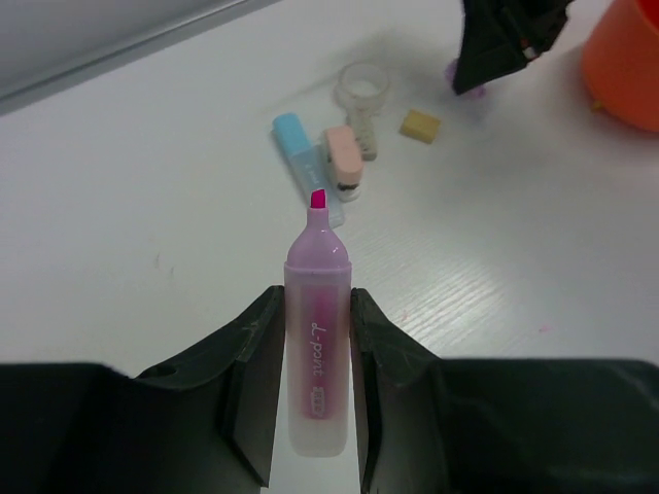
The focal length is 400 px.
**Question:** How far from the camera would you say the orange tub at x=623, y=57 is in centimetres? A rough figure will do.
**Answer:** around 34 cm

**Question:** Estimate how far from the lens the pink marker at x=317, y=350 is. I need it in centimetres. A rough figure will do.
**Answer:** around 15 cm

**Question:** Depth to the spot at x=432, y=164, please. I need it in centimetres. A rough figure will do.
**Answer:** around 37 cm

**Question:** How do the spot at x=415, y=84 and the spot at x=365, y=323 compare, which is closer to the camera?
**Answer:** the spot at x=365, y=323

